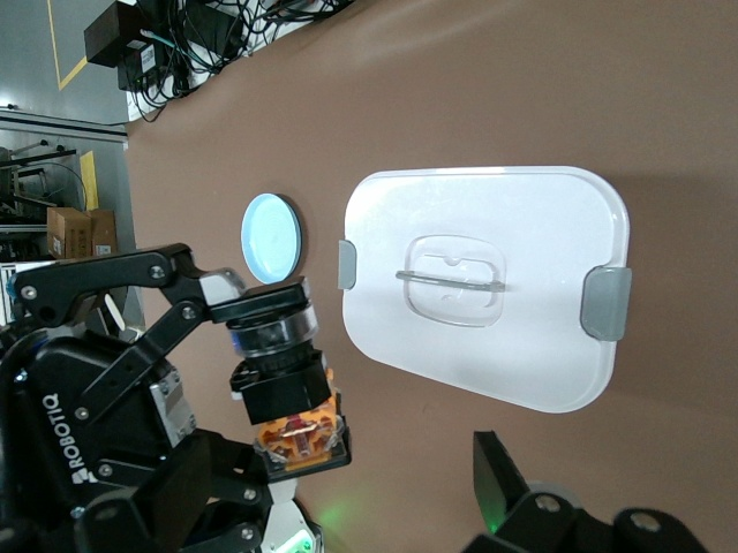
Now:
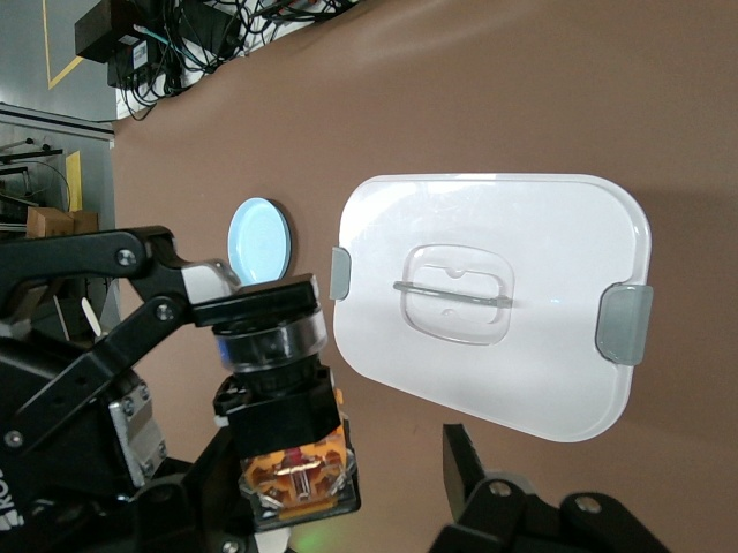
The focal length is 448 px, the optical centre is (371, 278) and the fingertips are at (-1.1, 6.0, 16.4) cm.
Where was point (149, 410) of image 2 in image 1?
[180, 390]
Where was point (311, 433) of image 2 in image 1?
[307, 402]
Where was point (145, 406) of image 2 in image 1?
[177, 387]
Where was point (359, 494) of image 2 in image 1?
[349, 451]
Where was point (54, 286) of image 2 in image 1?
[100, 295]
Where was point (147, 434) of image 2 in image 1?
[180, 409]
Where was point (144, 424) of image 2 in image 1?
[177, 401]
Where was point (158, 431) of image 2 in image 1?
[188, 406]
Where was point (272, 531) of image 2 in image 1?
[282, 481]
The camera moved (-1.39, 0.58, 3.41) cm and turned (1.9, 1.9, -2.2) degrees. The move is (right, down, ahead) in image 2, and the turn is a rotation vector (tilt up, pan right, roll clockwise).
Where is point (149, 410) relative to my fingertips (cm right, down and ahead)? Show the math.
In image 1: (180, 390)
Lens distortion: small
With the camera's turn undone = (180, 390) rotated by (-1.9, -1.9, 2.2) degrees = (156, 400)
Shift in y = 400 − 410 = -10 px
Pixels from centre = 400 − 278 = 122 px
Depth = (focal length × move down − pixels from centre × move ahead) ÷ shift = (448 × 0.58 − 122 × 3.41) ÷ (-10) = (259.84 − 416.02) ÷ (-10) = -156.18 ÷ (-10) = 15.6 cm
Right of the camera = (x − centre x) × depth ÷ focal length = (149 − 371) × 15.6 ÷ 448 = -7.7 cm
Down from the camera = (y − centre y) × depth ÷ focal length = (410 − 278) × 15.6 ÷ 448 = 4.6 cm
Offset = (right, down, depth) − fingertips = (-7.7, 4.6, 15.6) − (-1.1, 6.0, 16.4) = (-6.6, -1.4, -0.8) cm
Is that point where the fingertips would close? no
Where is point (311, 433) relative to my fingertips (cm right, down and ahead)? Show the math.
In image 1: (307, 402)
Lens distortion: small
With the camera's turn undone = (307, 402) rotated by (-1.9, -1.9, 2.2) degrees = (286, 416)
Shift in x = 286 − 311 = -25 px
Pixels from centre = 286 − 371 = -85 px
Depth = (focal length × move right − pixels from centre × move ahead) ÷ shift = (448 × (-1.39) − (-85) × 3.41) ÷ (-25) = (-622.72 − (-289.85)) ÷ (-25) = -332.87 ÷ (-25) = 13.3 cm
Right of the camera = (x − centre x) × depth ÷ focal length = (311 − 371) × 13.3 ÷ 448 = -1.8 cm
Down from the camera = (y − centre y) × depth ÷ focal length = (433 − 278) × 13.3 ÷ 448 = 4.6 cm
Offset = (right, down, depth) − fingertips = (-1.8, 4.6, 13.3) − (-1.1, 6.0, 16.4) = (-0.7, -1.4, -3.1) cm
Is that point where the fingertips would close? maybe
